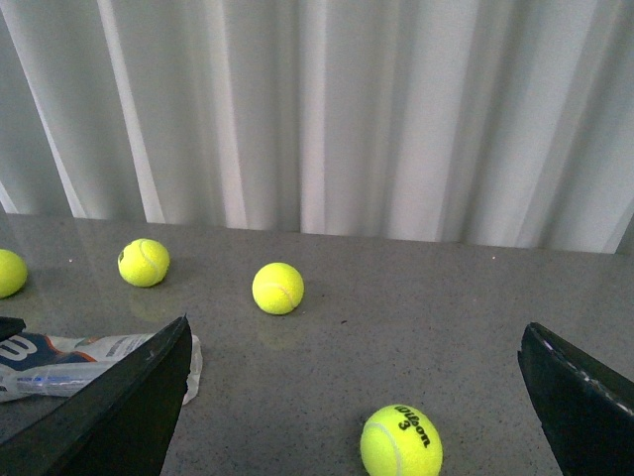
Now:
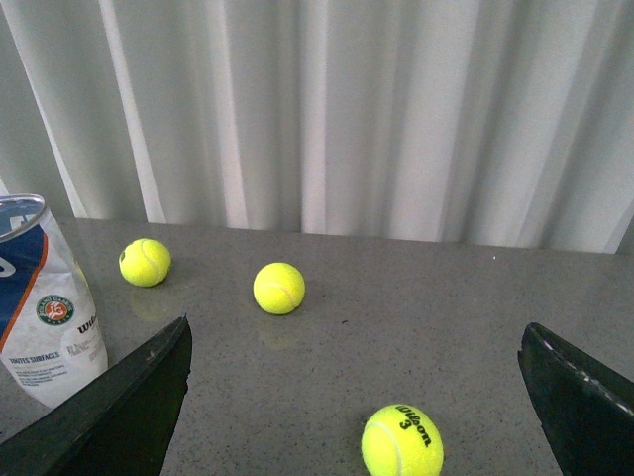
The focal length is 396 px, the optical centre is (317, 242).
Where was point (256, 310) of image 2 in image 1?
[254, 311]
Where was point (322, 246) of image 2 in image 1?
[321, 246]
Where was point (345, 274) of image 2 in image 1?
[344, 274]
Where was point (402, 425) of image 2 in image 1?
[401, 426]
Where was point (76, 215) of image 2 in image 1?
[75, 215]
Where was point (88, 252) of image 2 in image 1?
[87, 252]
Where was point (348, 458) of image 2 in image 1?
[347, 459]
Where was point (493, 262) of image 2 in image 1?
[493, 262]
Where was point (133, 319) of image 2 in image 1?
[131, 320]
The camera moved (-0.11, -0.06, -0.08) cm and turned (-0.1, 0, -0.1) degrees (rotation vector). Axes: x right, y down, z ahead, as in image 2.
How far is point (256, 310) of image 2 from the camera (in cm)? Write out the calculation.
Same point in image 1: (254, 311)
Lens distortion: small
Corrected for the turn = (254, 311) rotated by (0.1, 0, 0.1) degrees = (254, 310)
Parallax in x = 254 - 256 = -2 px, too small to triangulate
Depth ≈ 52.8 cm
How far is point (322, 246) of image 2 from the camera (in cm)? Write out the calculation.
Same point in image 1: (321, 246)
Lens distortion: small
Corrected for the turn = (321, 246) rotated by (0.1, 0, 0.1) degrees = (321, 245)
Parallax in x = 321 - 322 = -1 px, too small to triangulate
Depth ≈ 67.6 cm
